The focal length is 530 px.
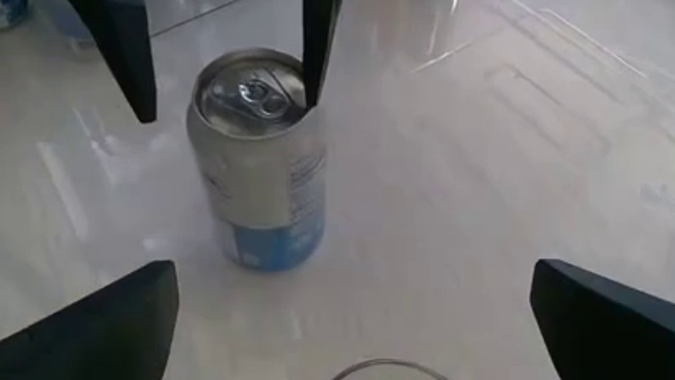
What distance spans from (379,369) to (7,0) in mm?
417

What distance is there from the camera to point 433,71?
42.1cm

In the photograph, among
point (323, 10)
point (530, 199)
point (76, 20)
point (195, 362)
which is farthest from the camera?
point (76, 20)

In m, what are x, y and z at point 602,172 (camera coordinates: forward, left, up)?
(0.367, -0.179, 0.012)

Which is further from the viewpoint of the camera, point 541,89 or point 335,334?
point 541,89

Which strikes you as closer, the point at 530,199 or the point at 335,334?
the point at 335,334

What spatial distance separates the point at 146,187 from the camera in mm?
355

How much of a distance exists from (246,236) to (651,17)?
1.317 feet

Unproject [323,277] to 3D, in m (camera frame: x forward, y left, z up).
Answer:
(0.319, 0.009, -0.053)

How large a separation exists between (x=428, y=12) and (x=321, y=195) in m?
0.253

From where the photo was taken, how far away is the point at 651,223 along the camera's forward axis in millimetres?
346

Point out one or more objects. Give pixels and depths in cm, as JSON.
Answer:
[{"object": "can", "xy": [258, 156], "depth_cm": 22.9}]

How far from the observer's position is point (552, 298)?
10.1 cm

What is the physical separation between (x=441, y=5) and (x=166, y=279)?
0.427m

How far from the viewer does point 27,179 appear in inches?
14.07

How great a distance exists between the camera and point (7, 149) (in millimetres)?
372

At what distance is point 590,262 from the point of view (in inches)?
12.95

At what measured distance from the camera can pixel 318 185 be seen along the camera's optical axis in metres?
0.268
